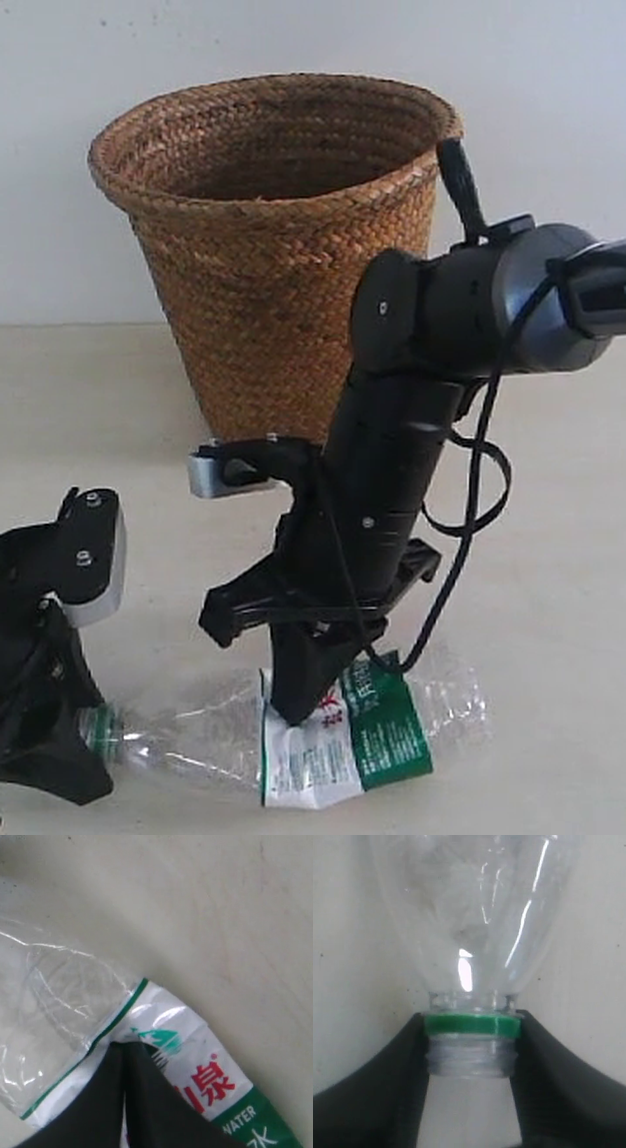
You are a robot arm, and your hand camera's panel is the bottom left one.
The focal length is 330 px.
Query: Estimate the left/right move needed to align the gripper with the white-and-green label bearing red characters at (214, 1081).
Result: right 0.027 meters
